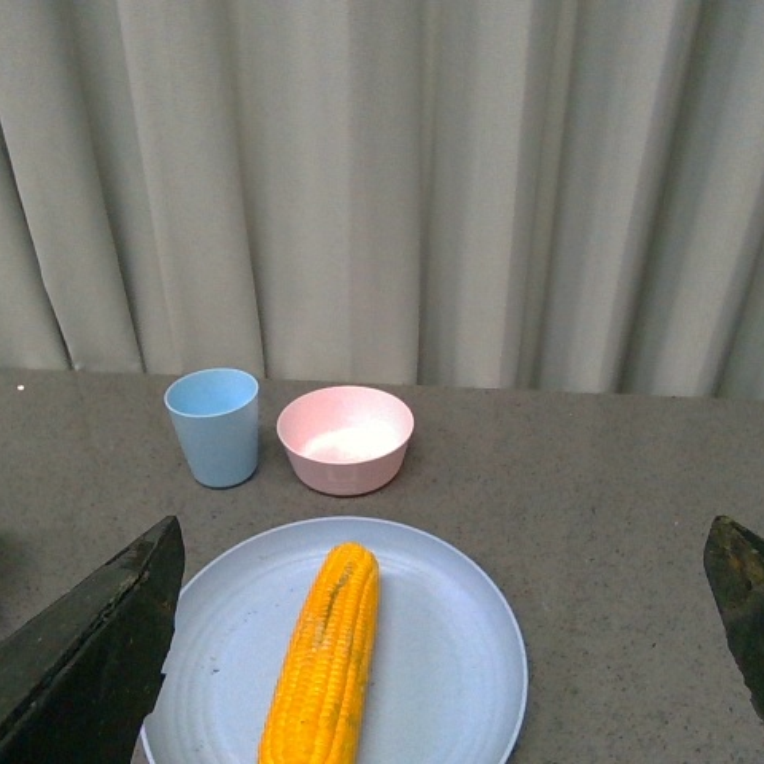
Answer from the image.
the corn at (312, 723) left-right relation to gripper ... left
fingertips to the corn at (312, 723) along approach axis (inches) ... 4
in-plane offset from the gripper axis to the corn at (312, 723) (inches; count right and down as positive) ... [-2, 9]
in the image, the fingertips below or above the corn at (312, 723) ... above
